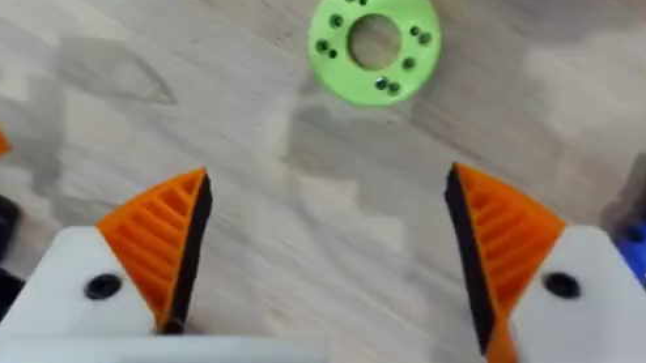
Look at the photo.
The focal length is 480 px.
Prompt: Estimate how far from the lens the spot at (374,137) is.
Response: roughly 36.0 cm

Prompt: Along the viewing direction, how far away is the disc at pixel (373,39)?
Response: roughly 33.7 cm

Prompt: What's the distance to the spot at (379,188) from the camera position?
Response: roughly 37.2 cm

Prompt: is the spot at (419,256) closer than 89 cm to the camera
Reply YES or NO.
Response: YES

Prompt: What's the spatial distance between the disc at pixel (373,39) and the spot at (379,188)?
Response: roughly 11.3 cm

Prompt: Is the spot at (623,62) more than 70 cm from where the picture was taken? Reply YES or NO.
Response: NO

